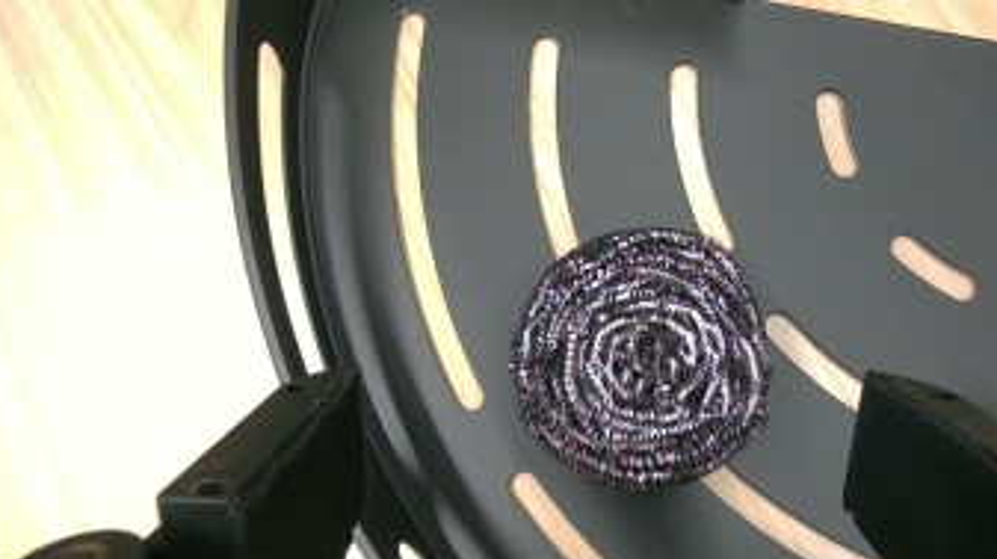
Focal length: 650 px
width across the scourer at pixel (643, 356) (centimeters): 5.4
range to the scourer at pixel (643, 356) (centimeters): 13.5
